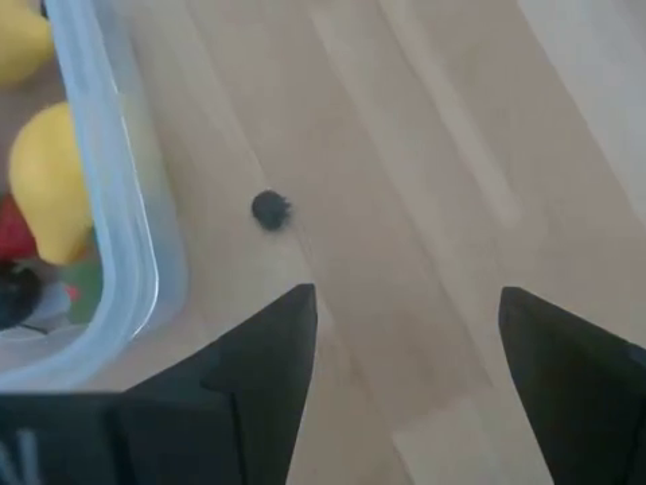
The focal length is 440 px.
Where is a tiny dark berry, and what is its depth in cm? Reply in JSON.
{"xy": [271, 209], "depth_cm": 18.3}
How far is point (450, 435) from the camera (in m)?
0.173
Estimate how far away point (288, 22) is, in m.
0.208
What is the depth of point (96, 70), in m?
0.105
